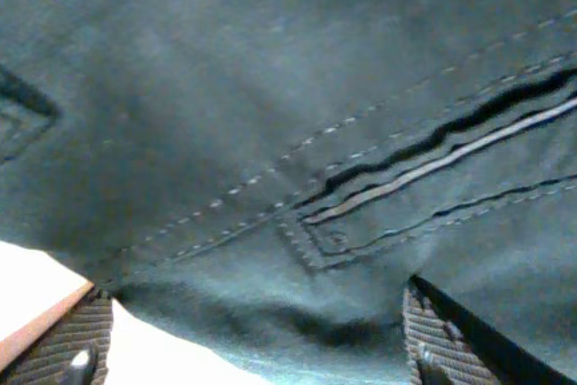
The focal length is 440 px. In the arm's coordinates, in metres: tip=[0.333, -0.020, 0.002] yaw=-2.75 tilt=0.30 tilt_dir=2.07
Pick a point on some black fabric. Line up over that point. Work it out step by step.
Black fabric: pixel (265, 51)
Going straight down, the gripper lands at: (256, 291)
Error right in the image ≈ 0.001 m
Error up in the image ≈ 0.055 m
Image right, in the arm's axes = (cos(yaw), sin(yaw)) = (cos(-2.75), sin(-2.75)) = (-0.924, -0.382)
Image up, in the arm's axes = (-sin(yaw), cos(yaw)) = (0.382, -0.924)
Move = error right · image right + error up · image up = 0.001 · (-0.924, -0.382) + 0.055 · (0.382, -0.924) = (0.020, -0.051) m
New position = tip + move = (0.333, -0.020) + (0.020, -0.051) = (0.353, -0.071) m
Length of the move = √(0.020² + (-0.051)²) = 0.055 m
Lined up already (within 0.02 m)? 0.055 ≥ 0.02, so no
